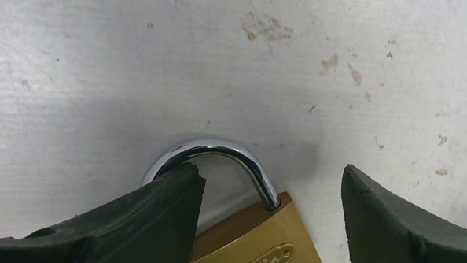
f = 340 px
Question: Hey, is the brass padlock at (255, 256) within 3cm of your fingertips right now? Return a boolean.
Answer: false

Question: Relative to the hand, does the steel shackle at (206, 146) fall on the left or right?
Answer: left

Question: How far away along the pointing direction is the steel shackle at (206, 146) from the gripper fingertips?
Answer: 0.006m

